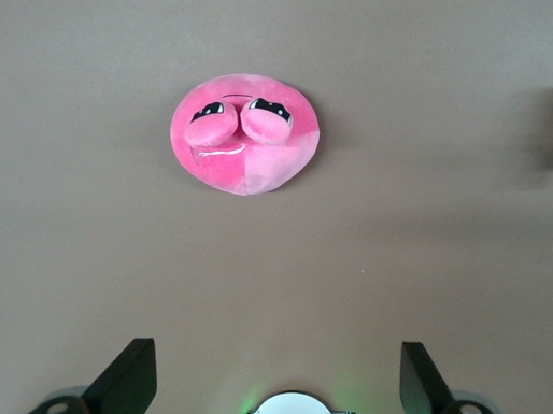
Is point (209, 253) less than 110 centimeters from the camera? Format: JSON
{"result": true}
Length of the straight line joining point (212, 55) and point (358, 157) in centimetres? No need to be exact. Format: JSON
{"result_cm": 25}
Which is closer to where the photo was taken from, point (323, 309) or point (493, 125)? Format: JSON
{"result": "point (493, 125)"}
Let me know whether point (324, 396) is farther from the camera than 40 centimeters. Format: JSON
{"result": true}
Judging from the image, how far is point (324, 396) from point (516, 179) in centimetres? No need to be exact. Format: JSON
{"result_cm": 47}
Compute the depth of point (358, 157) in camera coordinates. Answer in centimetres. No need to be exact. Format: JSON
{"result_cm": 60}
Point (209, 253) is how far from point (323, 309) in centimetres? No need to be exact. Format: JSON
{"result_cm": 20}
Say whether point (516, 179) is located less than 100 centimeters from the camera that shot this. Format: JSON
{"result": true}
